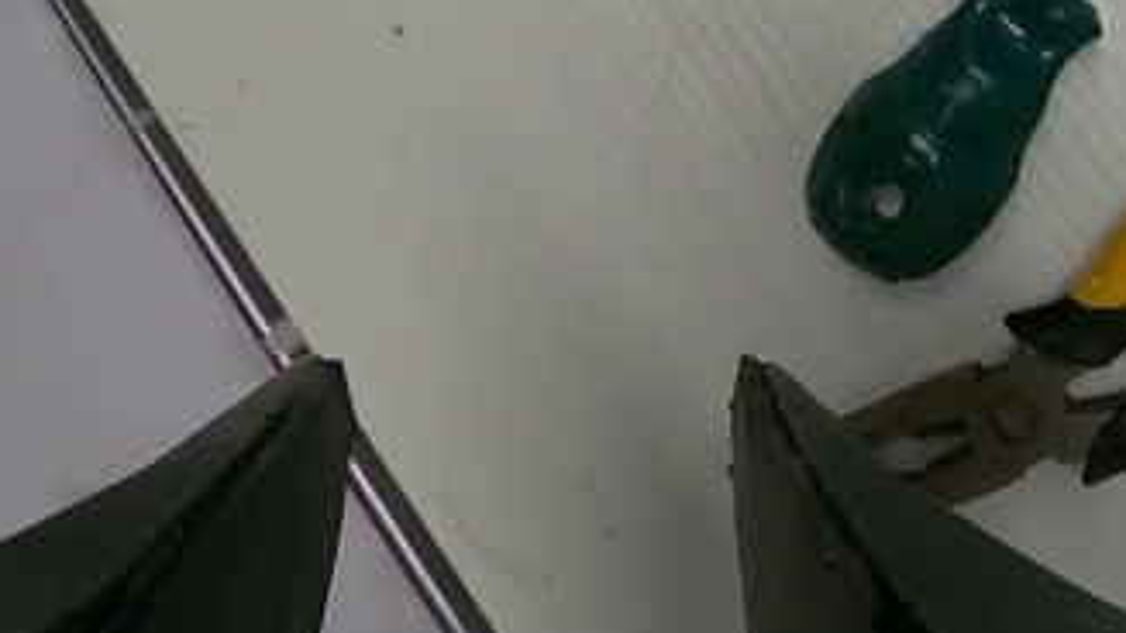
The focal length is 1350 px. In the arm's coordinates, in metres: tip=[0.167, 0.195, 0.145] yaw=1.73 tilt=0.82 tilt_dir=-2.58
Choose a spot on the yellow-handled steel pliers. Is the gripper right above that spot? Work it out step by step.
Yellow-handled steel pliers: at (965, 431)
Spot straight below the gripper: (817, 230)
Offset right in the image ≈ 0.033 m
Offset up in the image ≈ -0.037 m
Image right, in the arm's axes = (cos(yaw), sin(yaw)) = (cos(1.73), sin(1.73)) = (-0.159, 0.987)
Image up, in the arm's axes = (-sin(yaw), cos(yaw)) = (-0.987, -0.159)
Move = offset right × image right + offset up × image up = 0.033 × (-0.159, 0.987) + (-0.037) × (-0.987, -0.159) = (0.031, 0.038) m
Target = tip + move = (0.167, 0.195) + (0.031, 0.038) = (0.198, 0.233) m
Length of the move = √(0.031² + 0.038²) = 0.049 m
Lined up (within 0.02 m)? 0.049 ≥ 0.02, so no
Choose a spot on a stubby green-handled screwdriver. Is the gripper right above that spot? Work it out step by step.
Stubby green-handled screwdriver: at (914, 166)
Spot straight below the gripper: (817, 230)
Offset right in the image ≈ 0.024 m
Offset up in the image ≈ 0.016 m
Image right, in the arm's axes = (cos(yaw), sin(yaw)) = (cos(1.73), sin(1.73)) = (-0.159, 0.987)
Image up, in the arm's axes = (-sin(yaw), cos(yaw)) = (-0.987, -0.159)
Move = offset right × image right + offset up × image up = 0.024 × (-0.159, 0.987) + 0.016 × (-0.987, -0.159) = (-0.020, 0.021) m
Target = tip + move = (0.167, 0.195) + (-0.020, 0.021) = (0.147, 0.216) m
Length of the move = √((-0.020)² + 0.021²) = 0.029 m
Lined up (within 0.02 m)? 0.029 ≥ 0.02, so no
